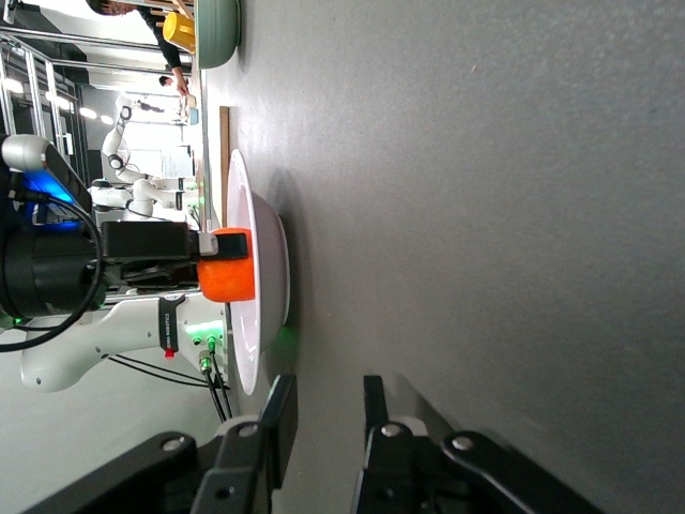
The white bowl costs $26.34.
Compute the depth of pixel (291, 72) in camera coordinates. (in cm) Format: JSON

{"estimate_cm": 30.6}

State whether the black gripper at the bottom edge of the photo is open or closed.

The gripper is open.

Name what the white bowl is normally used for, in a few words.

Holding or serving food

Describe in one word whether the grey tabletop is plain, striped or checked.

Plain

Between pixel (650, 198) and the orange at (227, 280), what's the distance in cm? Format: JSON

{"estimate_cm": 30.6}

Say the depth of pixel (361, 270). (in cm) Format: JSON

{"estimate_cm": 20.0}

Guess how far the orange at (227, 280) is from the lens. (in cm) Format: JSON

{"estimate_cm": 33.9}

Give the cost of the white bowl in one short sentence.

The white bowl costs $26.34.

